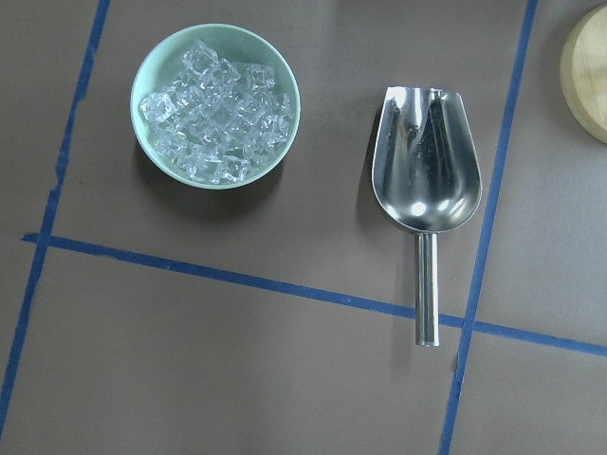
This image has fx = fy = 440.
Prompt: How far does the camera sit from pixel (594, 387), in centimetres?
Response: 42.9

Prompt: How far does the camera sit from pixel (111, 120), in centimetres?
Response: 40.2

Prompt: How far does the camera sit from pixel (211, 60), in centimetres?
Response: 37.4

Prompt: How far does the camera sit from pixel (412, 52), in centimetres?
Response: 42.7

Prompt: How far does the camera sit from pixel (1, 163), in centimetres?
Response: 39.3

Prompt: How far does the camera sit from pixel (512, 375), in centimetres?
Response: 42.3

